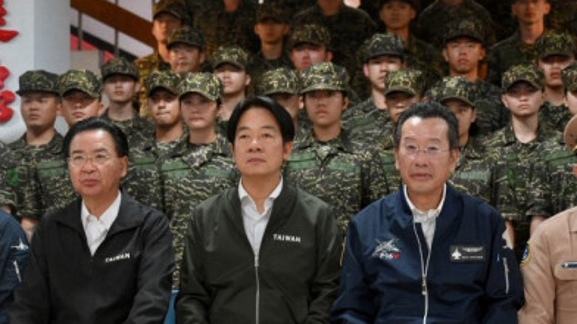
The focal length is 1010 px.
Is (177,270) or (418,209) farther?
(177,270)

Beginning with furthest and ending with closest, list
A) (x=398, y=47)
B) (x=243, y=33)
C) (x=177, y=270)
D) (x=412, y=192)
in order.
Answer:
(x=243, y=33) → (x=398, y=47) → (x=177, y=270) → (x=412, y=192)

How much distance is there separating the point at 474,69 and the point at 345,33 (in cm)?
119

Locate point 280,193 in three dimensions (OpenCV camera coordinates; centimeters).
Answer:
(-3, 11, 350)

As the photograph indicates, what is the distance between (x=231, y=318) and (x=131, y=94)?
2491 millimetres

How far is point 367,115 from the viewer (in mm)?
5188

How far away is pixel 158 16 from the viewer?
22.1ft

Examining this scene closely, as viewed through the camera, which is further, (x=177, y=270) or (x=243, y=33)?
(x=243, y=33)

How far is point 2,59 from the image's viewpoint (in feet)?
20.5

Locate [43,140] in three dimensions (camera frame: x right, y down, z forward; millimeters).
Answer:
(-1254, -109, 5129)

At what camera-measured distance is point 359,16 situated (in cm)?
652

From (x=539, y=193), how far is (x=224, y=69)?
192cm

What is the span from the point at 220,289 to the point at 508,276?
3.11 ft

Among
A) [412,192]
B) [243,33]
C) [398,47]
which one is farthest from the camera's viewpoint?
[243,33]

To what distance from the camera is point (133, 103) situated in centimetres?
596

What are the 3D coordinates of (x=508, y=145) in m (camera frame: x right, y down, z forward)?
(1.01, -0.08, 4.66)

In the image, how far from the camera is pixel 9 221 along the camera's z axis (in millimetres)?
3700

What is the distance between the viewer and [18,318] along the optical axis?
3.36 metres

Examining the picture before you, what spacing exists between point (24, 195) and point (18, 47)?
66.3 inches

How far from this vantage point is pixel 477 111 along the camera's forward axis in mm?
5333

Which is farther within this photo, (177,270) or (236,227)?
(177,270)

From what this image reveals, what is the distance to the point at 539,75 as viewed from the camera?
476 centimetres

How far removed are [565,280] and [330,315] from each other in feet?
2.54
